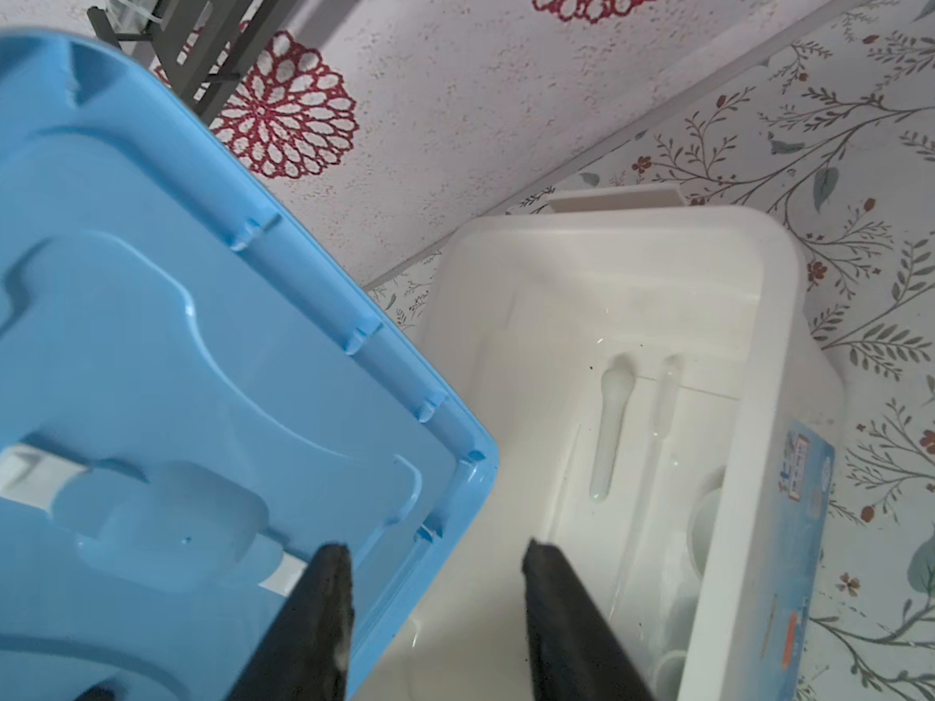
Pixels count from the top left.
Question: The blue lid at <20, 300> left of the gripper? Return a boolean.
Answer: true

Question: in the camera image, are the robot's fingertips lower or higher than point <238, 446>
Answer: lower

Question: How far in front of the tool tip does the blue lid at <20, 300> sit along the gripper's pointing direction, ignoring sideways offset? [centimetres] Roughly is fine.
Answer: approx. 7 cm

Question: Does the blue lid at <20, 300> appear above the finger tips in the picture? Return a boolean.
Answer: true

